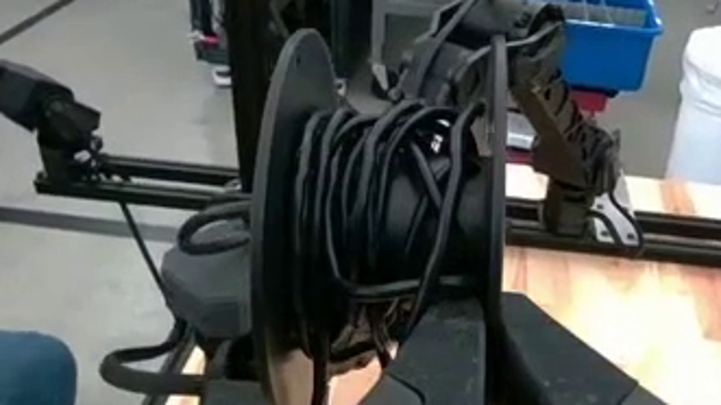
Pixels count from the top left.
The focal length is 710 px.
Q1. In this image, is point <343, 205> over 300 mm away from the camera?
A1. no

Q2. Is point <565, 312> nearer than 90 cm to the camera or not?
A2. yes

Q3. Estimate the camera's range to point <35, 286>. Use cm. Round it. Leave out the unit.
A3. 189

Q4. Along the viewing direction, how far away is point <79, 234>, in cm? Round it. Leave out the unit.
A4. 208

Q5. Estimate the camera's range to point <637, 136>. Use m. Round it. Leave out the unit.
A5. 2.57

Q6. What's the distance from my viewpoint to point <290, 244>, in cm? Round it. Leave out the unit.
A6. 12

